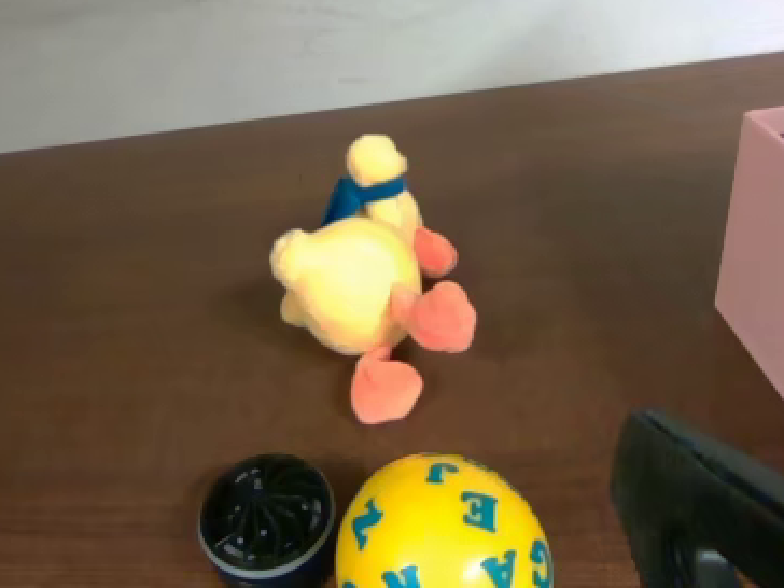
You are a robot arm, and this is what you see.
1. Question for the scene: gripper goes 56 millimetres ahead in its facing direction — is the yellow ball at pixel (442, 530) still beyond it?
yes
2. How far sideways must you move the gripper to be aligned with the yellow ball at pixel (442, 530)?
right by 47 millimetres
